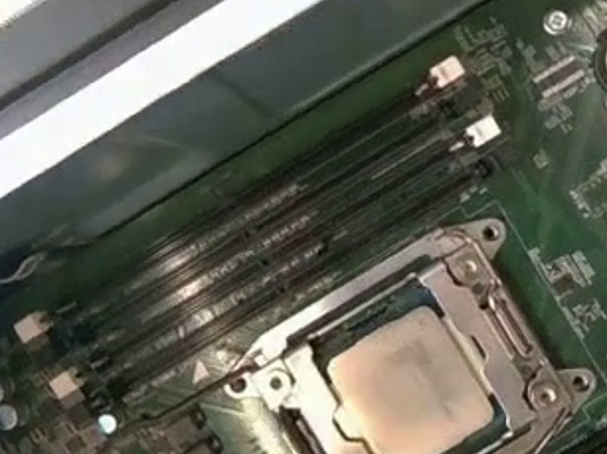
The cpu cover seen at (507, 322) is at a depth of 241 millimeters.
The point at (70, 283) is at a depth of 257 millimeters.
The point at (426, 255) is at a depth of 245 millimeters.
The point at (16, 62) is at a depth of 102 millimeters.
The point at (457, 46) is at a depth of 244 millimeters.
The point at (99, 411) is at a depth of 246 millimeters.
Looking through the camera, the point at (184, 241) is about 254 millimeters away.
